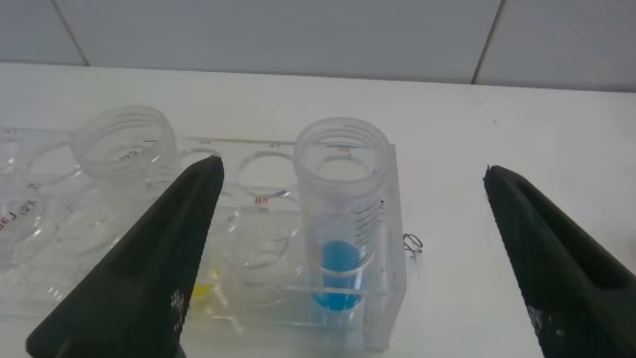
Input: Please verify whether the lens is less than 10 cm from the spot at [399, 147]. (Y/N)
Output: N
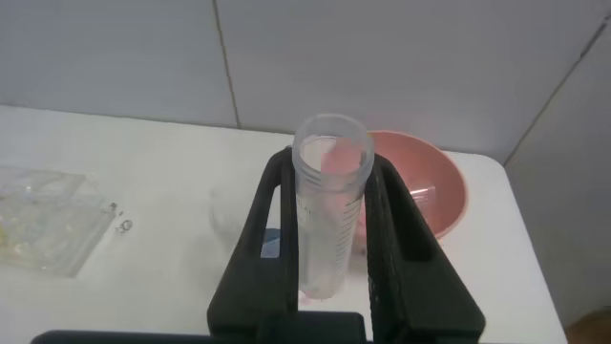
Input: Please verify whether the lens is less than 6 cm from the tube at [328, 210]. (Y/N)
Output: N
